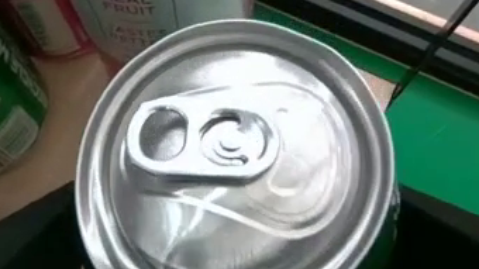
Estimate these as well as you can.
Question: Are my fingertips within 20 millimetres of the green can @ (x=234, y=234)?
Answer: no

